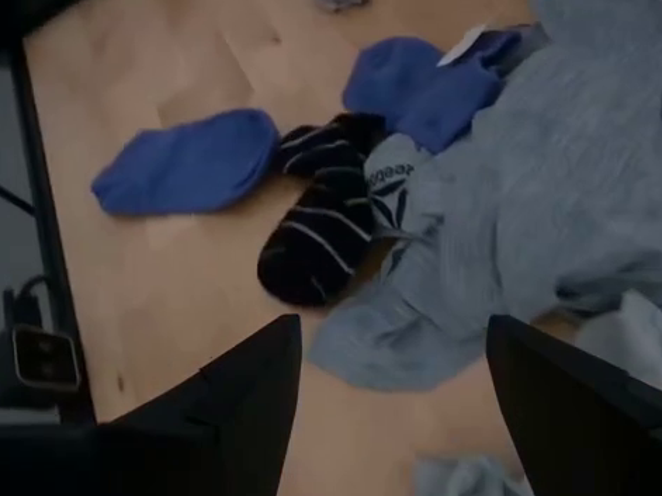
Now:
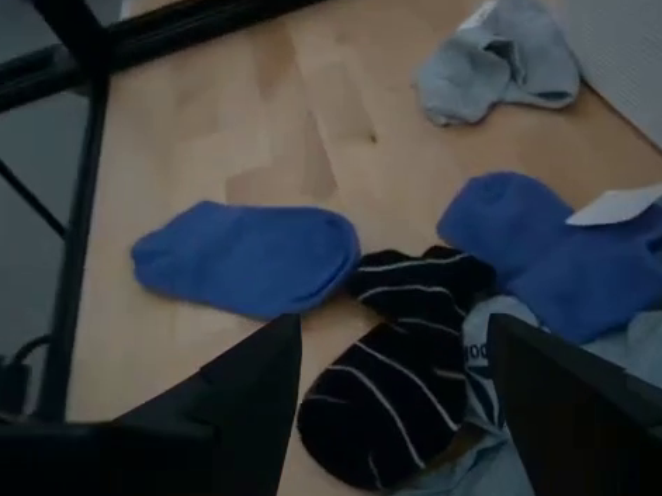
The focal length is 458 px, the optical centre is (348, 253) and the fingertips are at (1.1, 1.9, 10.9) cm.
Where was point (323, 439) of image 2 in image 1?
[279, 279]
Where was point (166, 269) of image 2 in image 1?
[126, 194]
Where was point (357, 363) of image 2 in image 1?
[293, 218]
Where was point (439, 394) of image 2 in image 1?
[353, 219]
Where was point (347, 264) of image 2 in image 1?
[269, 147]
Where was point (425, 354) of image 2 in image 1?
[339, 195]
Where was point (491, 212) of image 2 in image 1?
[380, 74]
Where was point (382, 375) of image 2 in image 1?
[311, 220]
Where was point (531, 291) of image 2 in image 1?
[412, 124]
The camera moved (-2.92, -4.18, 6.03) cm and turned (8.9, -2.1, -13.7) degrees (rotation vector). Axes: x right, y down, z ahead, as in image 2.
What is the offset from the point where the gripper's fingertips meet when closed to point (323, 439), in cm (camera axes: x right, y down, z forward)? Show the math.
In image 1: (279, 279)
Lens distortion: small
With the camera's turn undone = (279, 279) rotated by (-8.9, 2.1, 13.7) degrees = (282, 335)
Parallax in y = 335 - 439 = -104 px
Pixels from centre = 335 - 253 = 82 px
Depth = (focal length * move down - pixels from centre * move ahead) / parallax = (458 * (-4.18) - 82 * 6.03) / (-104) = (-1914.44 - 494.46) / (-104) = -2408.9 / (-104) = 23.2 cm
Right of the camera = (x - centre x) * depth / focal length = (323 - 348) * 23.2 / 458 = -1.3 cm
Down from the camera = (y - centre y) * depth / focal length = (439 - 253) * 23.2 / 458 = 9.4 cm
From the fingertips = (right, down, depth) - fingertips = (-1.3, 9.4, 23.2) - (1.1, 1.9, 10.9) = (-2.4, 7.5, 12.3) cm
Between the fingers? no
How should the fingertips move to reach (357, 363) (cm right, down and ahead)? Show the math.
In image 1: (293, 218)
Lens distortion: small
With the camera's turn undone = (293, 218) rotated by (-8.9, 2.1, 13.7) degrees = (311, 279)
Parallax in y = 279 - 363 = -84 px
Pixels from centre = 279 - 253 = 26 px
Depth = (focal length * move down - pixels from centre * move ahead) / parallax = (458 * (-4.18) - 26 * 6.03) / (-84) = (-1914.44 - 156.78) / (-84) = -2071.22 / (-84) = 24.7 cm
Right of the camera = (x - centre x) * depth / focal length = (357 - 348) * 24.7 / 458 = 0.5 cm
Down from the camera = (y - centre y) * depth / focal length = (363 - 253) * 24.7 / 458 = 5.9 cm
From the fingertips = (right, down, depth) - fingertips = (0.5, 5.9, 24.7) - (1.1, 1.9, 10.9) = (-0.6, 4.0, 13.8) cm
Between the fingers? no
